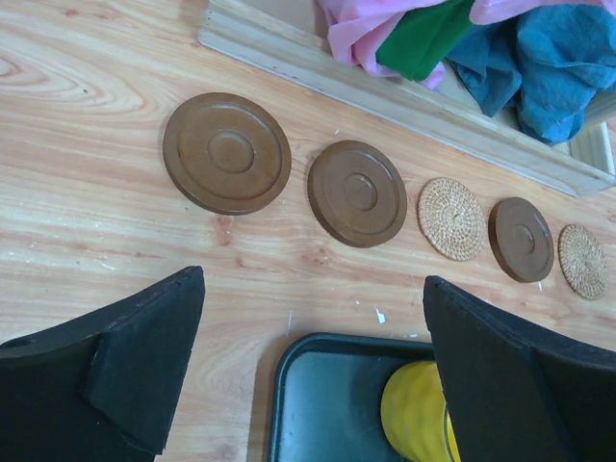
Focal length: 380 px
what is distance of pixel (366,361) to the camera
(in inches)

around 13.2 inches

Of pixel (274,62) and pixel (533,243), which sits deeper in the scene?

pixel (533,243)

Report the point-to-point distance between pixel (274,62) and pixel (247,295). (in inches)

around 8.6 inches

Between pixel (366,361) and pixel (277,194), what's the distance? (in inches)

around 6.6 inches

